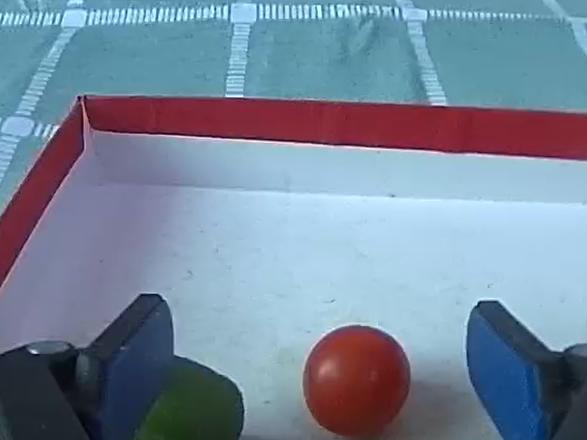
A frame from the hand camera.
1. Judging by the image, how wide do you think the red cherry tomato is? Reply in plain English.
Probably around 2.5 centimeters.
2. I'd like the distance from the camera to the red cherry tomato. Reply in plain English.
It's roughly 17.5 centimeters from the lens.
